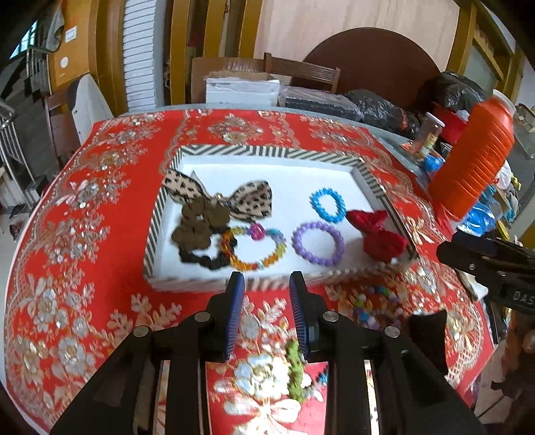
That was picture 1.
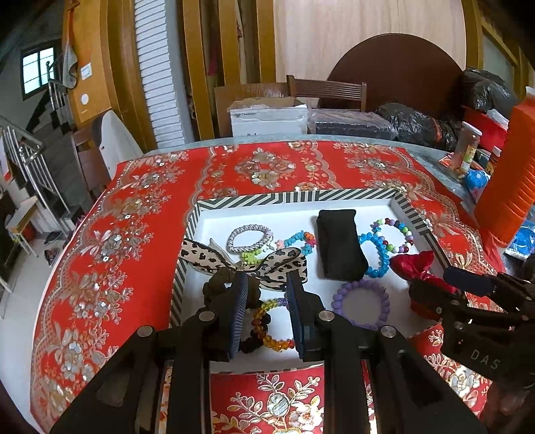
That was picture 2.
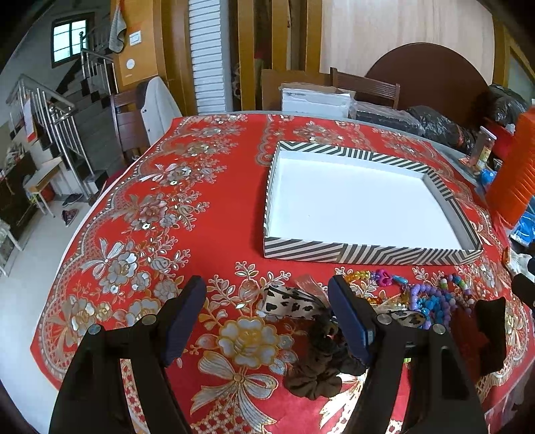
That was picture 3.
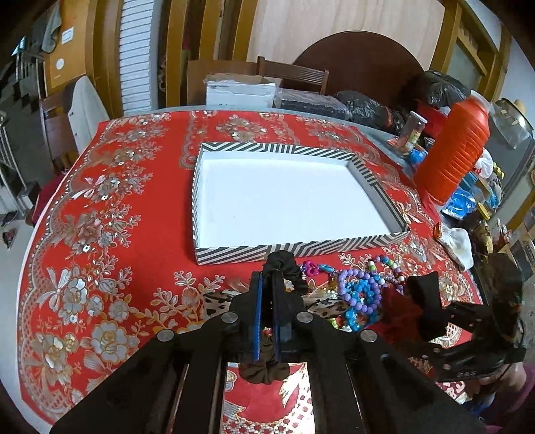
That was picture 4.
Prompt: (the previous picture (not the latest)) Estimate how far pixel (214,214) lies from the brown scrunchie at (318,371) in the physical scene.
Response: Around 8.7 inches.

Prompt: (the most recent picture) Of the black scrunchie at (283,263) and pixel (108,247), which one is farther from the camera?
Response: Pixel (108,247).

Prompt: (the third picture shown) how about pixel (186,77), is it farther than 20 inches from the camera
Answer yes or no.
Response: Yes.

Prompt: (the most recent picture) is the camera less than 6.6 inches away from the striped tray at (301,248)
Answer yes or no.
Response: No.

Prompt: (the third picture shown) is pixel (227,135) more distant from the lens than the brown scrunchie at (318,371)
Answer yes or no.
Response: Yes.

